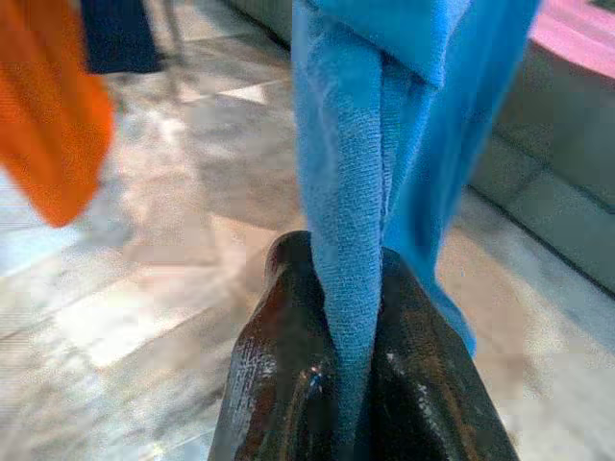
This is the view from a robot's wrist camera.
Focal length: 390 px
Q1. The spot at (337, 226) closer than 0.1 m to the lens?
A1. yes

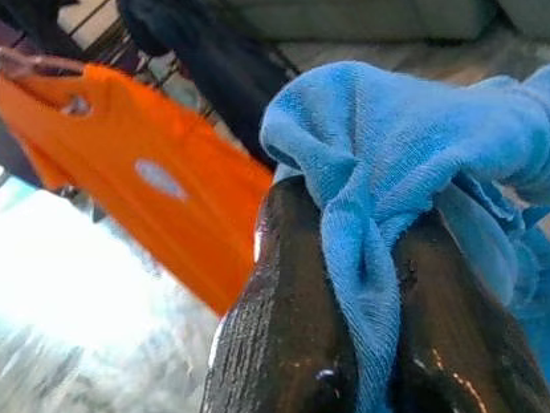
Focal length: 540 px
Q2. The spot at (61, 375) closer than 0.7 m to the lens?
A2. no

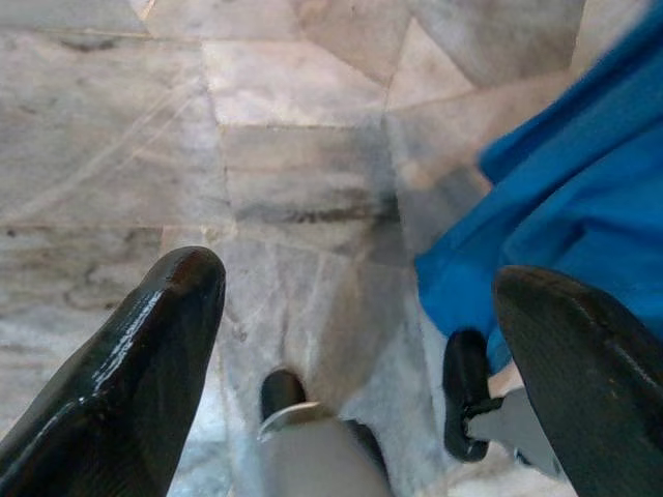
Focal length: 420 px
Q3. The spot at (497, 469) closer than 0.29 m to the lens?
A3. no

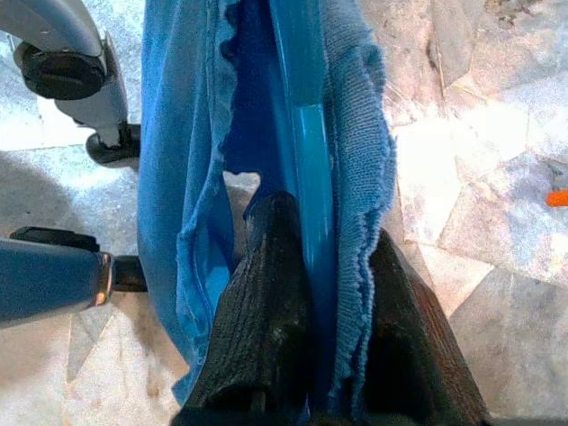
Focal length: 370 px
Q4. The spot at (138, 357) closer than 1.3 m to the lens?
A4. yes

